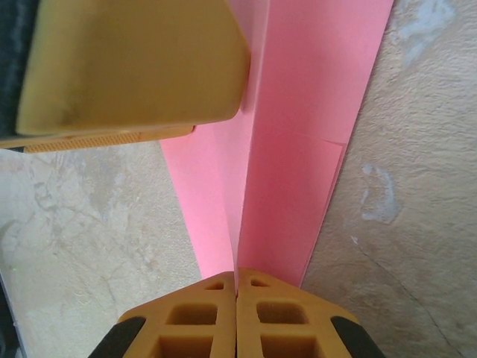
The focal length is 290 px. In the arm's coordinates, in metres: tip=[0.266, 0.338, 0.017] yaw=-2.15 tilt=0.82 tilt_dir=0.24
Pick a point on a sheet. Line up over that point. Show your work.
Sheet: at (298, 149)
Where the gripper would land: (249, 279)
Error right in the picture: about 0.021 m
Error up in the picture: about 0.041 m
Picture right, in the arm's axes = (cos(yaw), sin(yaw)) = (cos(-2.15), sin(-2.15)) = (-0.547, -0.837)
Picture up, in the arm's axes = (-sin(yaw), cos(yaw)) = (0.837, -0.547)
Move = error right * picture right + error up * picture up = 0.021 * (-0.547, -0.837) + 0.041 * (0.837, -0.547) = (0.023, -0.040) m
Goal = tip + move = (0.266, 0.338) + (0.023, -0.040) = (0.289, 0.298) m
Distance to move = sqrt(0.023^2 + (-0.040)^2) = 0.046 m
Already lined up (within 0.02 m)? 0.046 >= 0.02, so no
